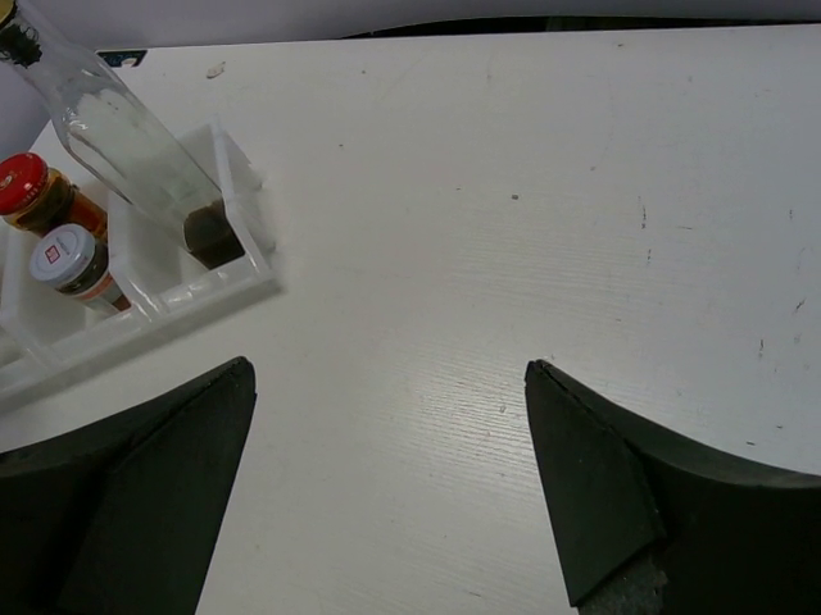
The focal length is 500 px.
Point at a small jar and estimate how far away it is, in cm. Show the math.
Position in the image: (69, 259)
Endpoints: (71, 297), (101, 241)
Span in the image = √((101 − 71)² + (297 − 241)²) = 64 px
Physical span ≈ 5.8 cm
Distance from the camera = focal length × physical span / span in the image = 500 × 5.8 / 64 = 45.3 cm
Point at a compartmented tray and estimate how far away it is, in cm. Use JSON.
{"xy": [53, 333], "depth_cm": 48.9}
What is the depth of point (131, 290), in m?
0.456
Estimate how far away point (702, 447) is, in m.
0.084
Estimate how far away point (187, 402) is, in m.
0.105
